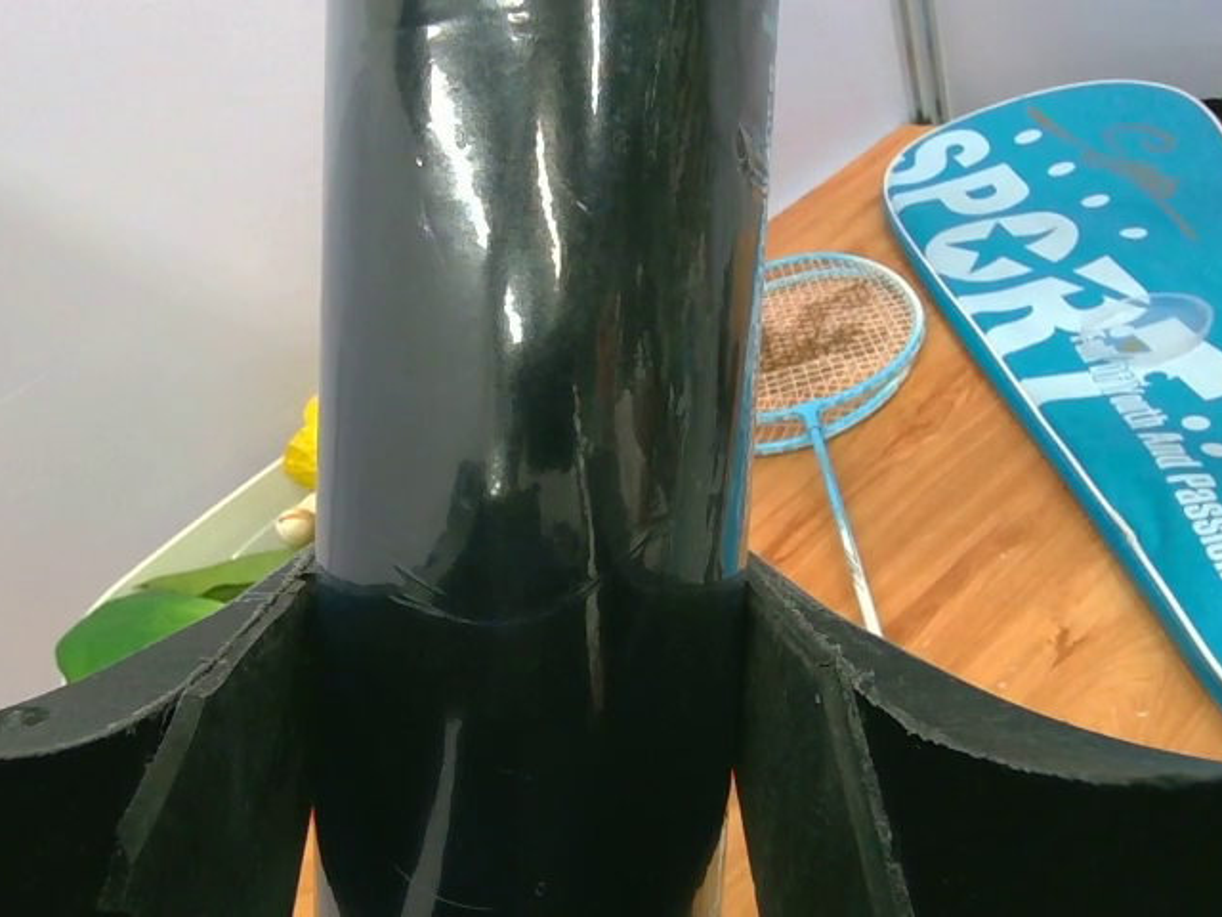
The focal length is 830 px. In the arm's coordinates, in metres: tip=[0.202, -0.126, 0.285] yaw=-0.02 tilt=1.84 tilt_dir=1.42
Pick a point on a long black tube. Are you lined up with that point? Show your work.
Long black tube: pixel (548, 125)
Spot straight below the gripper: (530, 563)
Offset right in the image ≈ 0.033 m
Offset up in the image ≈ -0.016 m, after correcting for the viewing angle (in raw pixels, the point is above the landing spot)
Image right, in the arm's axes = (cos(yaw), sin(yaw)) = (cos(-0.02), sin(-0.02)) = (1.000, -0.020)
Image up, in the arm's axes = (-sin(yaw), cos(yaw)) = (0.020, 1.000)
Move = offset right × image right + offset up × image up = 0.033 × (1.000, -0.020) + (-0.016) × (0.020, 1.000) = (0.033, -0.017) m
Goal = tip + move = (0.202, -0.126) + (0.033, -0.017) = (0.235, -0.143) m
Length of the move = √(0.033² + (-0.017)²) = 0.037 m
Lined up (within 0.02 m)? 0.037 ≥ 0.02, so no
